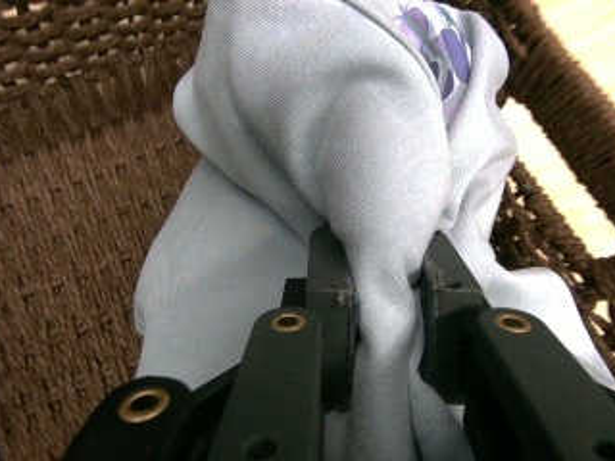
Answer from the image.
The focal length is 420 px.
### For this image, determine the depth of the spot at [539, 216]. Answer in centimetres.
It's roughly 20.7cm from the lens.

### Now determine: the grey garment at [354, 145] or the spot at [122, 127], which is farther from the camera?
The spot at [122, 127], I'd say.

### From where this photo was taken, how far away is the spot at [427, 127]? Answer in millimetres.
Estimated at 89mm.

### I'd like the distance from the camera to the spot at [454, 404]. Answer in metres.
It's 0.081m away.

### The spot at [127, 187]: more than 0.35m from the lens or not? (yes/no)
no

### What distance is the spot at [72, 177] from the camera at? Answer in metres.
0.238m or so.

